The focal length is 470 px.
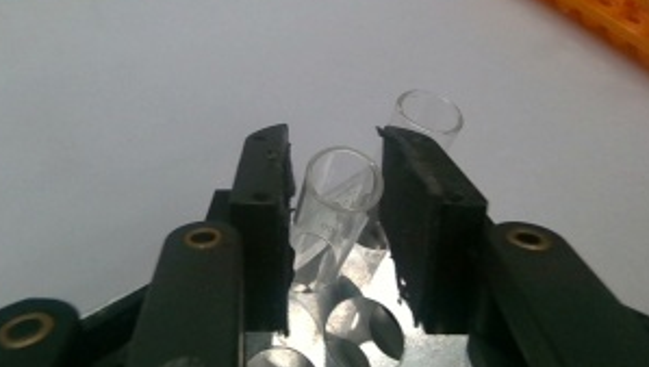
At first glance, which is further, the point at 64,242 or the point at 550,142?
the point at 550,142

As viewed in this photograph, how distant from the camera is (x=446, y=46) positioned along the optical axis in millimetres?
311

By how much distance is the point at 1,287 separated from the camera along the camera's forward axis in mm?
173

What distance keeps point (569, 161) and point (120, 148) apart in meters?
0.24

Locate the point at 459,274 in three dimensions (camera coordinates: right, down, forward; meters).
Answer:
(0.022, 0.015, 0.082)

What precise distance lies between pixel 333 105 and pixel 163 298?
0.21 metres

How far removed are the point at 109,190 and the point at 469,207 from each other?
17.5 centimetres

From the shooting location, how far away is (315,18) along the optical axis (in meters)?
0.31

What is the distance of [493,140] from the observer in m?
0.27

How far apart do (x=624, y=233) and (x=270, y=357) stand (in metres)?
0.22

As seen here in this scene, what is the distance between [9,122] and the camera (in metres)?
0.22

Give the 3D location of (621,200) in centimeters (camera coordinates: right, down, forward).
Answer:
(15.3, 0.9, 25.5)

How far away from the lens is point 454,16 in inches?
13.18

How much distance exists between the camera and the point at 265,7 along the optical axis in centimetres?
30.7

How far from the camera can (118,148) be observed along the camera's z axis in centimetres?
22.0

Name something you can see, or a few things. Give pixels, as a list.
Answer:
- clear glass tube [333, 209]

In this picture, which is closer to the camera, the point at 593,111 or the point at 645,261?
the point at 645,261
